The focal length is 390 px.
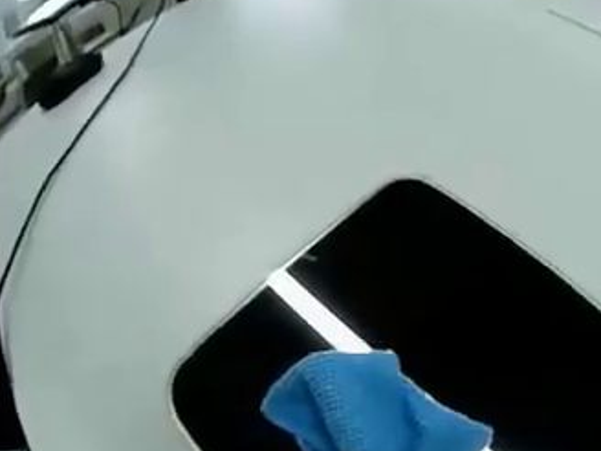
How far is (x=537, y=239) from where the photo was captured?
0.520 feet

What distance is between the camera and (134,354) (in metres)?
0.168

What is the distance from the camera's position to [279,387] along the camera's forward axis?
12.1 cm

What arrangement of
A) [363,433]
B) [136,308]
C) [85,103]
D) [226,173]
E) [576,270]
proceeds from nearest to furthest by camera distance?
[363,433], [576,270], [136,308], [226,173], [85,103]

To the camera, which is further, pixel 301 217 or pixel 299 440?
pixel 301 217

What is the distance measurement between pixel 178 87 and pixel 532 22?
13.43 inches

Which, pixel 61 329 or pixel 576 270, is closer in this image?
pixel 576 270

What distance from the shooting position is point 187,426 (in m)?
0.139

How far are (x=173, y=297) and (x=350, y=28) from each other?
280 millimetres

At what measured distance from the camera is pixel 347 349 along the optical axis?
5.66 inches

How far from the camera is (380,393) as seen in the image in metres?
0.105

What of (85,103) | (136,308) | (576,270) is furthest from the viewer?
(85,103)

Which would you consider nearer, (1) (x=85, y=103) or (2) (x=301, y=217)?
(2) (x=301, y=217)

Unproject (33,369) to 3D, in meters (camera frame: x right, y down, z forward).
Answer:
(-0.163, 0.073, 0.179)

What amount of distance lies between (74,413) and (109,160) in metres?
0.190

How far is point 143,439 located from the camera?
142 mm

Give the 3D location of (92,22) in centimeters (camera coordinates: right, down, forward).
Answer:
(-201.8, -201.0, 293.7)

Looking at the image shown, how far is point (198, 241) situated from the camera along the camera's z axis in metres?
0.200

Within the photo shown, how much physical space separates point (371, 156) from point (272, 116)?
81 millimetres

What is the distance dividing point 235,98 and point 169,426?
0.226 meters

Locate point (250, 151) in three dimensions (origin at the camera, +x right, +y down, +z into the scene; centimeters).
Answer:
(-3.1, -4.6, 23.5)

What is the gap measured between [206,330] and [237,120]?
0.498 feet

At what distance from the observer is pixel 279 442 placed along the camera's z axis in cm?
12.7
